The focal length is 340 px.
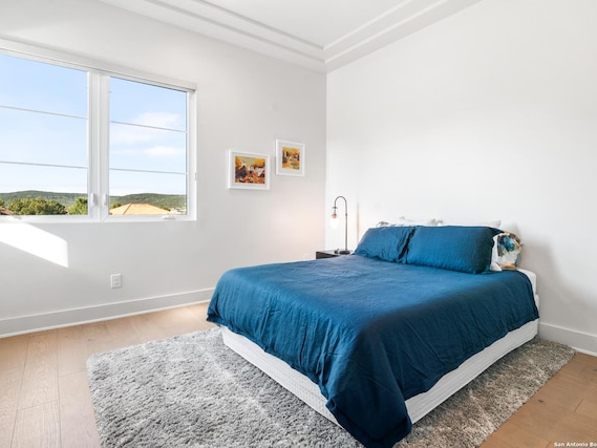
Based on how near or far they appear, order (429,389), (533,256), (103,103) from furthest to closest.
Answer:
(103,103)
(533,256)
(429,389)

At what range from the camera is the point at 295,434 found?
1.54m

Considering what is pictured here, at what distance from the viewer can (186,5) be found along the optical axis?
3103mm

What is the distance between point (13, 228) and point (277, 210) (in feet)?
8.20

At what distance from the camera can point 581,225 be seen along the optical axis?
2.37 metres

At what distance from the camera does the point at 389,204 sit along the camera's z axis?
376cm

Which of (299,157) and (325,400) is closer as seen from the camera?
(325,400)

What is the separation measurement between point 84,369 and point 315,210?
3.07m

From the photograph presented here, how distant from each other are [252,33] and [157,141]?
1524 mm

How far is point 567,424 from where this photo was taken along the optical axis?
5.26ft

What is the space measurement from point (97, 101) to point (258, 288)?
7.89 feet

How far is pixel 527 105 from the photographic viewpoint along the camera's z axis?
264 centimetres

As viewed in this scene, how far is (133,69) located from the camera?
10.5 feet

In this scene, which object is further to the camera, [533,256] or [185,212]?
[185,212]

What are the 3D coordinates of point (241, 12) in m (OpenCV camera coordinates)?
(-0.55, -2.05, 3.28)

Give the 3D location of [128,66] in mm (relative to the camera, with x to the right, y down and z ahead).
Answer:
(-1580, -1467, 3183)

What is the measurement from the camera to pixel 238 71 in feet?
12.6

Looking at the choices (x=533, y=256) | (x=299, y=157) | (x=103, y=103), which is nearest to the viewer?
(x=533, y=256)

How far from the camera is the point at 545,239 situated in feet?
8.43

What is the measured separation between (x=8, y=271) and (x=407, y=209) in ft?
11.8

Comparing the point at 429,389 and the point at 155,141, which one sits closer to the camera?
the point at 429,389

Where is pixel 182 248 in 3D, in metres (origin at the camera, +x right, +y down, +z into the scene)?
(-1.22, 0.25, 3.56)

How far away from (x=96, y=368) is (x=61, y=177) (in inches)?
67.6
